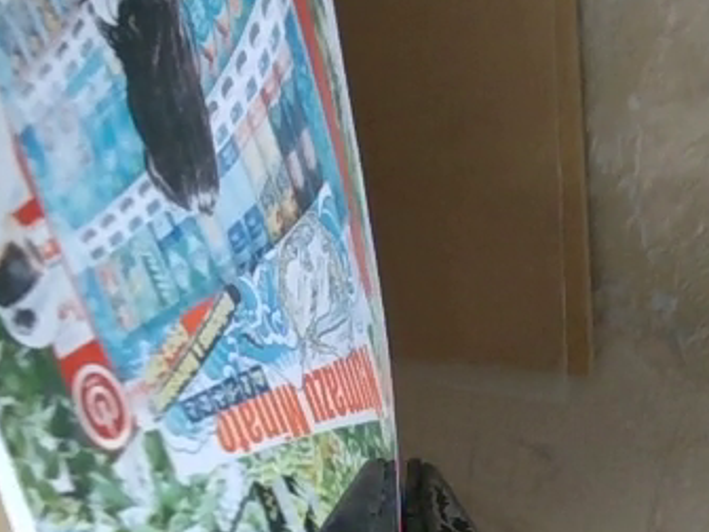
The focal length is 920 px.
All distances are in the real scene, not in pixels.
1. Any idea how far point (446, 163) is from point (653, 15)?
about 5.4 centimetres
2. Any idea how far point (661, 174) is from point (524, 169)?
about 2.9 centimetres
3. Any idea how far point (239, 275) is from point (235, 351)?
about 2.2 centimetres
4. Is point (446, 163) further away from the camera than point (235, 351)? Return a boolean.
false
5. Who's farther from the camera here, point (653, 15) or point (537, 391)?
point (537, 391)
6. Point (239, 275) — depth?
about 24.5 centimetres
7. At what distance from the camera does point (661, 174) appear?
about 17.9 centimetres
